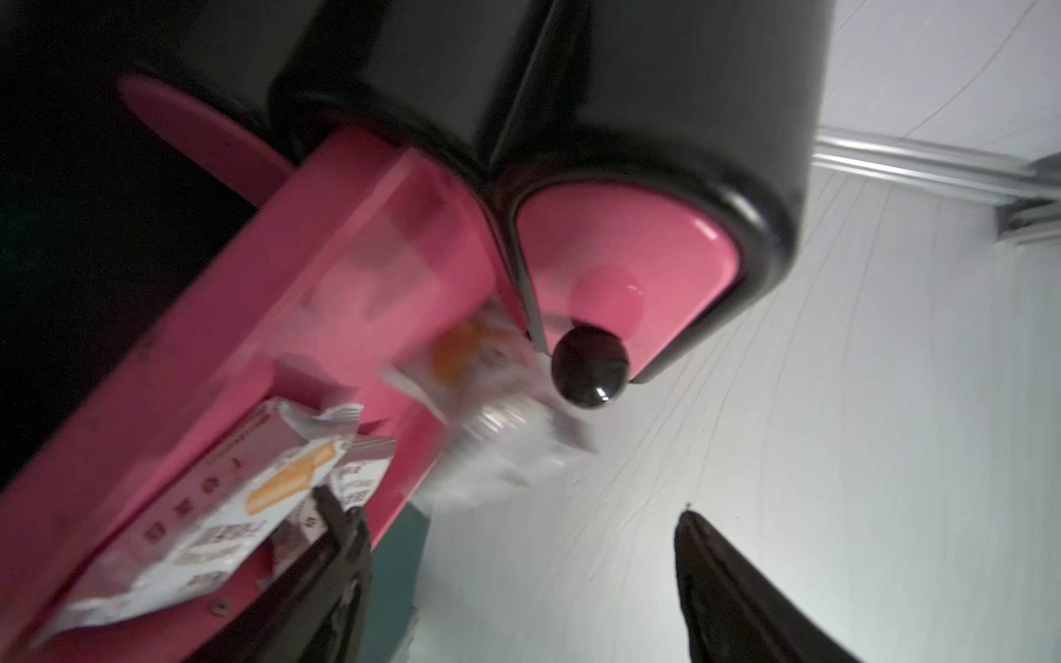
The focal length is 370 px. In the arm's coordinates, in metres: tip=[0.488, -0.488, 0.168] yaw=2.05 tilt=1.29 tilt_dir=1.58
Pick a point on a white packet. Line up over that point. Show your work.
White packet: at (182, 546)
Spot straight below the gripper: (258, 429)
Error right in the image ≈ -0.030 m
Error up in the image ≈ -0.009 m
Image right, in the arm's axes = (cos(yaw), sin(yaw)) = (cos(2.05), sin(2.05)) = (-0.461, 0.887)
Image up, in the arm's axes = (-sin(yaw), cos(yaw)) = (-0.887, -0.461)
Move = error right × image right + error up × image up = -0.030 × (-0.461, 0.887) + (-0.009) × (-0.887, -0.461) = (0.022, -0.022) m
New position = tip + move = (0.488, -0.488) + (0.022, -0.022) = (0.510, -0.510) m
Distance to move = √(0.022² + (-0.022)²) = 0.031 m
Lined up already (within 0.02 m)? 0.031 ≥ 0.02, so no
